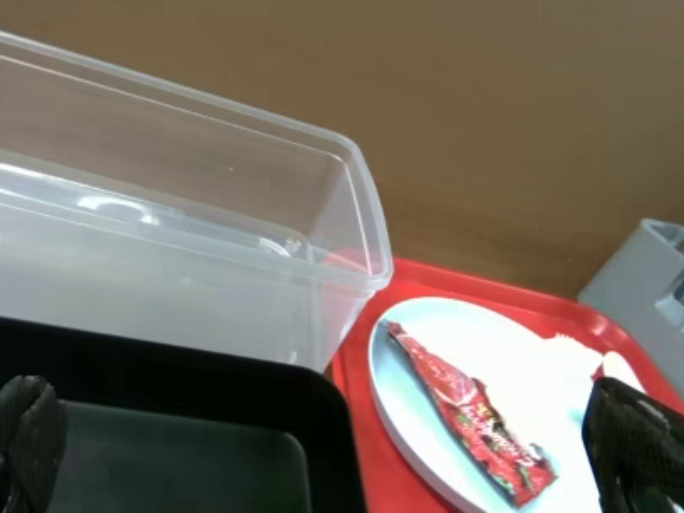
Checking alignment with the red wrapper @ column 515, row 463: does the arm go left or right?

right

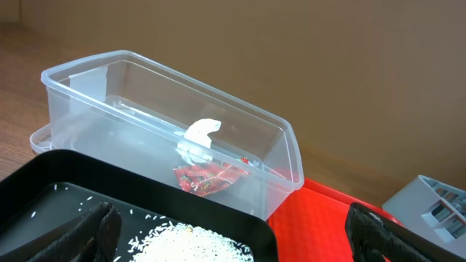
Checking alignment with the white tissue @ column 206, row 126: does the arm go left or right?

left

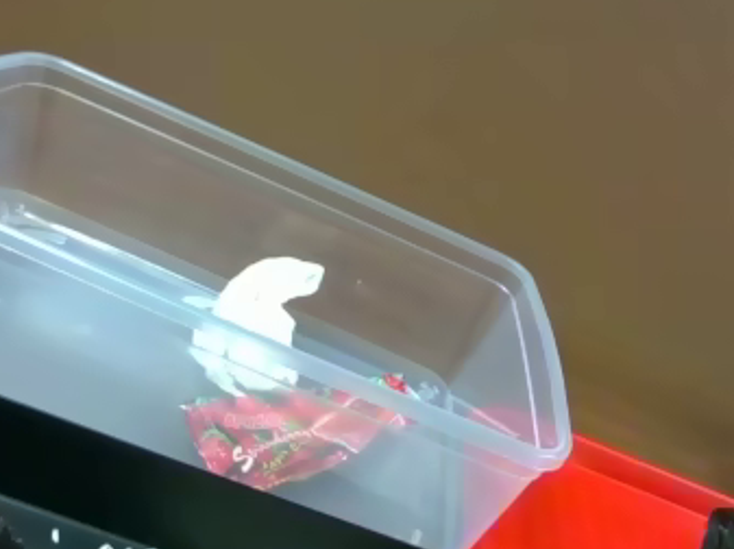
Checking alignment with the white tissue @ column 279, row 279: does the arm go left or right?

left

